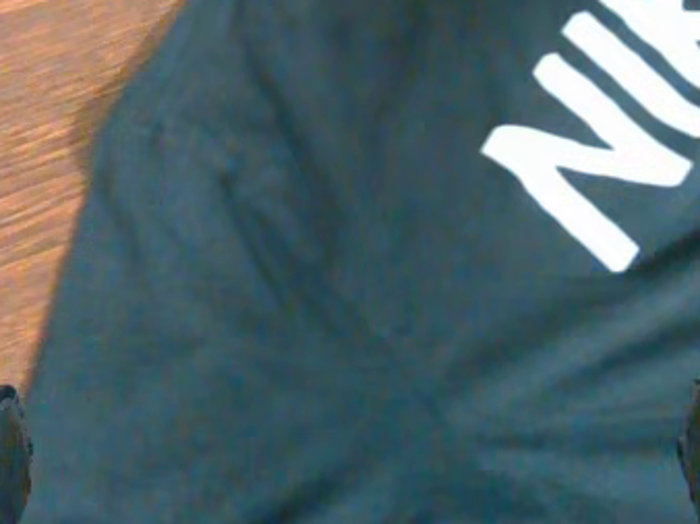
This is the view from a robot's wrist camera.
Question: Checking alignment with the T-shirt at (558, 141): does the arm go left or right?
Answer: right

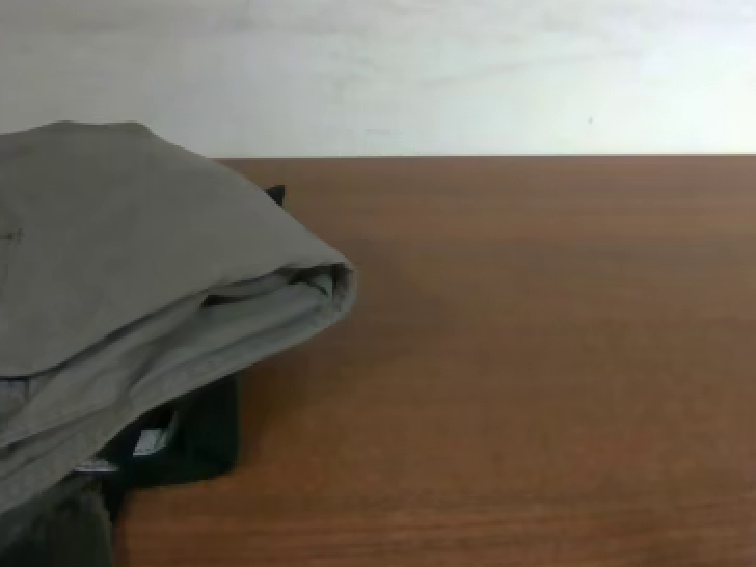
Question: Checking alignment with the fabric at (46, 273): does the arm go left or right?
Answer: left

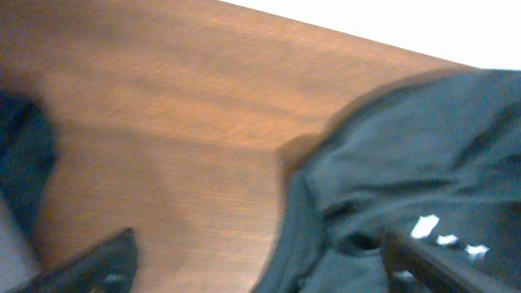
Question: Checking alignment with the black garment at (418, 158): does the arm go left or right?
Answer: right

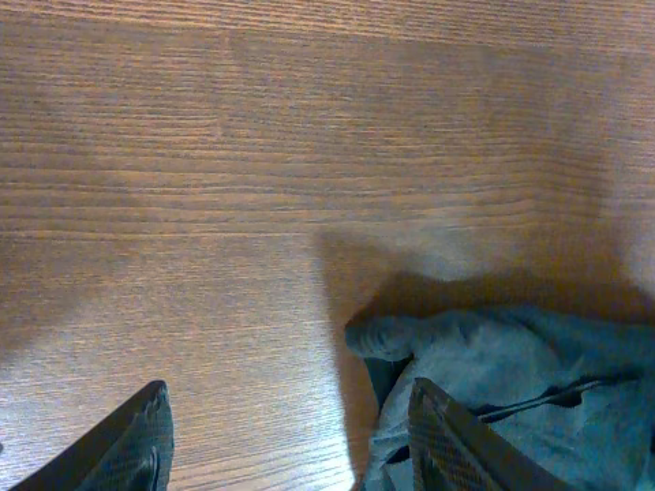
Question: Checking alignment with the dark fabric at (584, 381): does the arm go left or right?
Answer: right

